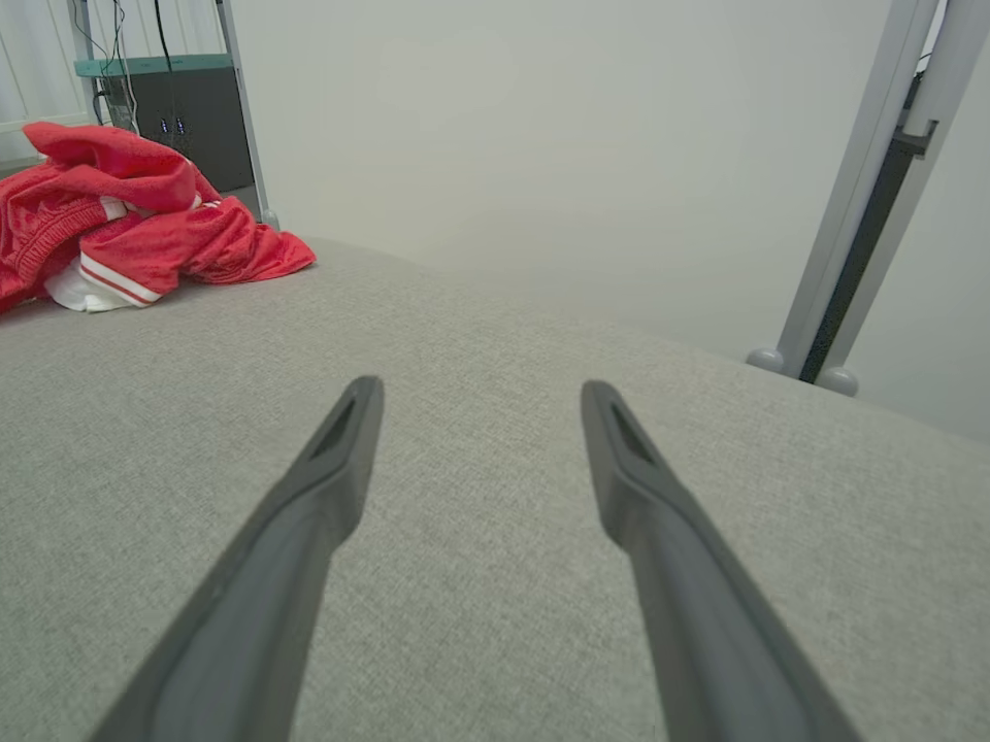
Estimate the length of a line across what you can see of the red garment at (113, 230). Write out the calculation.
Real span ≈ 12.3 cm
Endpoints: (101, 127), (122, 297)
Span in pixels = √((122 − 101)² + (297 − 127)²) = 171 px
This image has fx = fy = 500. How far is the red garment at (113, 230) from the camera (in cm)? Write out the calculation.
Distance = focal length × real span ÷ span in pixels = 500 × 12.3 ÷ 171 = 36.0 cm
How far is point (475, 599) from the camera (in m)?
0.18
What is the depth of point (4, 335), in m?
0.36
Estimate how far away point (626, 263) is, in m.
0.65
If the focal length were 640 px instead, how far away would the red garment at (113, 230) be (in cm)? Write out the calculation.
Distance = focal length × real span ÷ span in pixels = 640 × 12.3 ÷ 171 = 46.0 cm
